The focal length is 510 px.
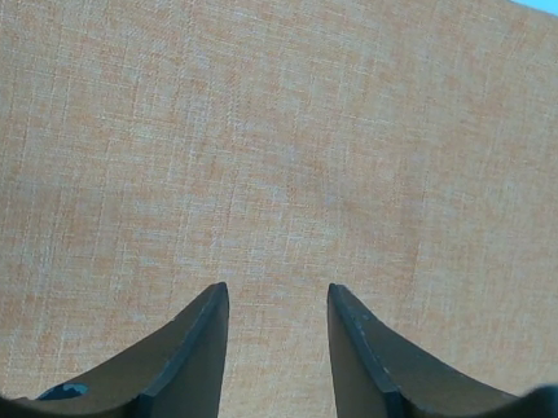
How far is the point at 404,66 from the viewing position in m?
0.342

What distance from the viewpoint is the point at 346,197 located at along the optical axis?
33.1 centimetres

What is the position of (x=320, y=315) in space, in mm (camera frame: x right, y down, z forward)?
(27, 69, 328)

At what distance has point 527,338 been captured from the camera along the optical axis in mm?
415

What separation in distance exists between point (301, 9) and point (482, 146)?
0.168m

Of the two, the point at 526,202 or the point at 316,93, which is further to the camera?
the point at 526,202

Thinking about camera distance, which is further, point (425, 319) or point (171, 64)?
point (425, 319)

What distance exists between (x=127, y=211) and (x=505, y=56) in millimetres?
290

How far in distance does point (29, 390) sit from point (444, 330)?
0.279 m

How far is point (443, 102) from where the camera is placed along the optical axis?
14.07 inches

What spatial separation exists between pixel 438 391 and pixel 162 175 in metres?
0.235

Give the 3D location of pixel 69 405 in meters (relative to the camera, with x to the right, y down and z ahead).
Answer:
(-0.027, 0.025, 0.063)

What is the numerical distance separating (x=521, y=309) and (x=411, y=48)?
0.747ft

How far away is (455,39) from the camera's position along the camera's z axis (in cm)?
35.6

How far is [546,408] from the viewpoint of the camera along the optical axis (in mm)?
32

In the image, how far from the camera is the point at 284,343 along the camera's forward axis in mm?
319

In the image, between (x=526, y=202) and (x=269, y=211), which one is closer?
(x=269, y=211)

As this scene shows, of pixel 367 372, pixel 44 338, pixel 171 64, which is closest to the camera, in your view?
pixel 367 372

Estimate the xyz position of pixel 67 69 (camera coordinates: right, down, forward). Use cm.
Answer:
(-10.8, -7.1, 26.2)

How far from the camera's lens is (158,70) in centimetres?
28.1

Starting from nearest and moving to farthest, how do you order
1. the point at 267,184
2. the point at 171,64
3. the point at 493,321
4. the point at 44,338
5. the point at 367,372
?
the point at 367,372
the point at 44,338
the point at 171,64
the point at 267,184
the point at 493,321

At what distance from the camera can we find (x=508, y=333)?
404 mm

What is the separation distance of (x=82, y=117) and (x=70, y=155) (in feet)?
0.069
